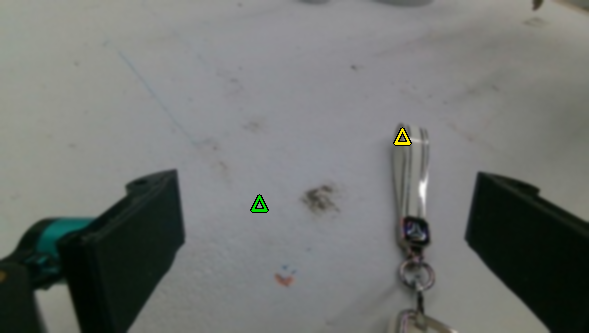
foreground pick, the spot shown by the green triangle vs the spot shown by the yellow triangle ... spot shown by the green triangle
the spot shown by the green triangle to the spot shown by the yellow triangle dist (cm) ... 10.8
